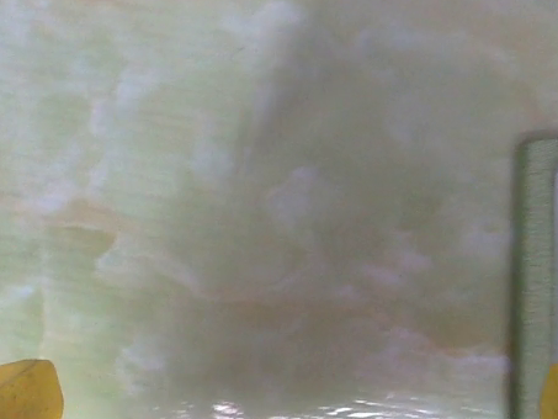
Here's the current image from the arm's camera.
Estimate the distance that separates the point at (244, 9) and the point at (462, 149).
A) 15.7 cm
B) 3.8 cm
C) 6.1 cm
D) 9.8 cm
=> C
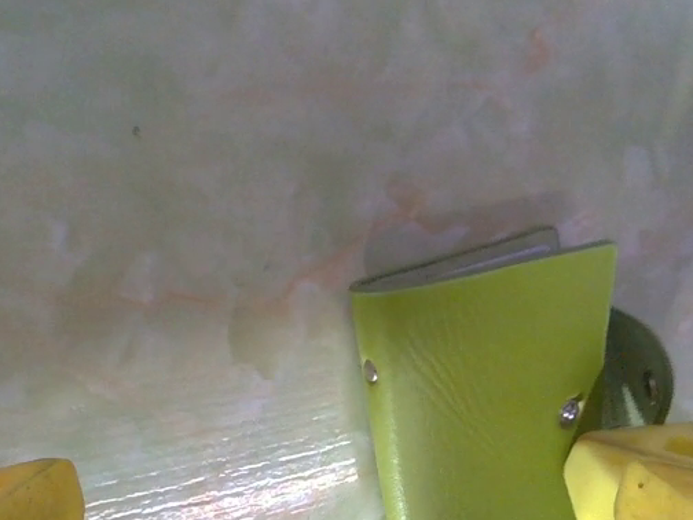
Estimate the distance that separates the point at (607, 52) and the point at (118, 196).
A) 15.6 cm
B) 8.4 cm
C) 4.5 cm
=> A
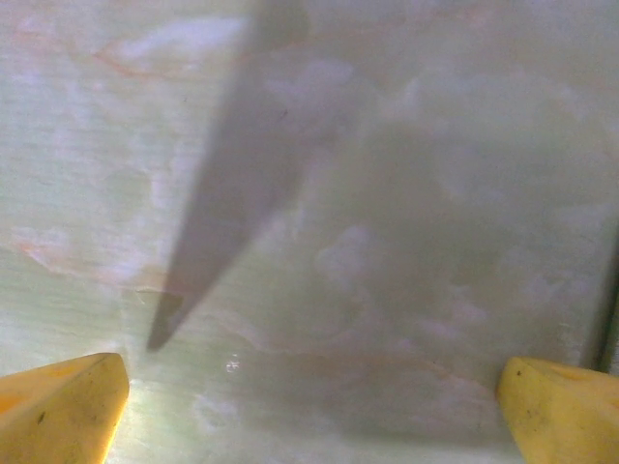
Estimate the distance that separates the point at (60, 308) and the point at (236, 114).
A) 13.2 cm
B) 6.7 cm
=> B
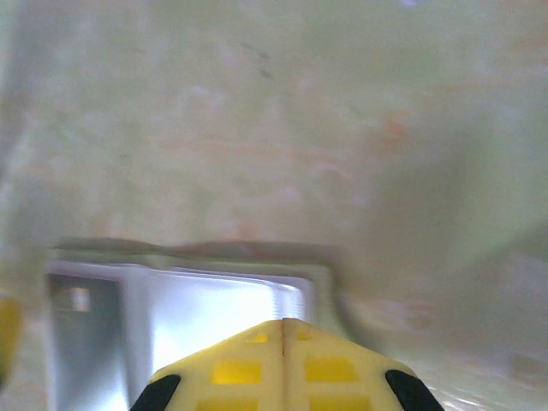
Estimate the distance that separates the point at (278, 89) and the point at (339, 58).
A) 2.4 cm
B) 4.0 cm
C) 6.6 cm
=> A
